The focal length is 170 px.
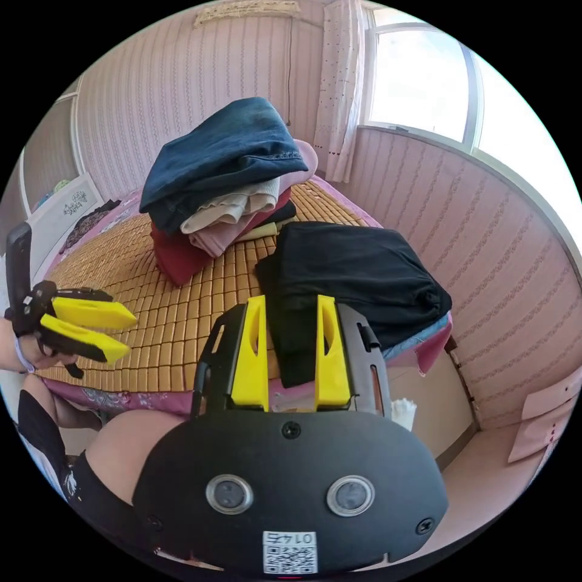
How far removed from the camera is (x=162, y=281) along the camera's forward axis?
0.372 meters

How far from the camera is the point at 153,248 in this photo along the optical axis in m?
0.469

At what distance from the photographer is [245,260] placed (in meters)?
0.410

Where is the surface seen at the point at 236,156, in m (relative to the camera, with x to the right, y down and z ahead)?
(-0.089, -0.220, 0.204)

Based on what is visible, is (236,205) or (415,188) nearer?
(236,205)

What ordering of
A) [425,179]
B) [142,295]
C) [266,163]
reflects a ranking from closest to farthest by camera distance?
[266,163] < [142,295] < [425,179]

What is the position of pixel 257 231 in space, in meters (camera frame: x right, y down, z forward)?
(-0.101, -0.187, 0.455)

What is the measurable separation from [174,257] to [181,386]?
0.270 metres

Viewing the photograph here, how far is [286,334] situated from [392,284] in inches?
7.87

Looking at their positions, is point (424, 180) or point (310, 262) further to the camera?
point (424, 180)

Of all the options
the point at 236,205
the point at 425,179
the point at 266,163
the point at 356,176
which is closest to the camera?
the point at 266,163

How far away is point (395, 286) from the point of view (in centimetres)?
26.5

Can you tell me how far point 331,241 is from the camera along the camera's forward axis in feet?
1.112

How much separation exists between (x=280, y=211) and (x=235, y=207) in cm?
21.3

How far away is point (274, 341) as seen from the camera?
276mm

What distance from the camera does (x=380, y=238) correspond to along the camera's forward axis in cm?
35.5

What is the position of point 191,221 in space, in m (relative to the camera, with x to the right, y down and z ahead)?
(-0.203, -0.151, 0.285)

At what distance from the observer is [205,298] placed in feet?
1.096

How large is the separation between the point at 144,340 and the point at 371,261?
0.489 metres

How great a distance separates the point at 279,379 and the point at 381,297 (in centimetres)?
21.4

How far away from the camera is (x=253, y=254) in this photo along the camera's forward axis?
421mm

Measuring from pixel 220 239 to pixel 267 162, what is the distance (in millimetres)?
173
